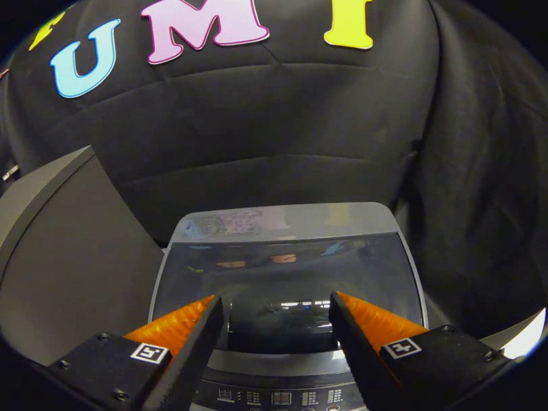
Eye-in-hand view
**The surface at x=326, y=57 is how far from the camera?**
0.468 m

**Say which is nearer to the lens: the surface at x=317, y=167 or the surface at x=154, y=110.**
The surface at x=154, y=110

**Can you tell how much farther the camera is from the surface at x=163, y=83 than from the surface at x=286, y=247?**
0.191 m

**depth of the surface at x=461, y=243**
0.523 m

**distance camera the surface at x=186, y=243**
0.324 m

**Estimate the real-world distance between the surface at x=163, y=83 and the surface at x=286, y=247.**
0.606 m

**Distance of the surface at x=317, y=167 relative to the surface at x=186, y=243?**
0.544 m

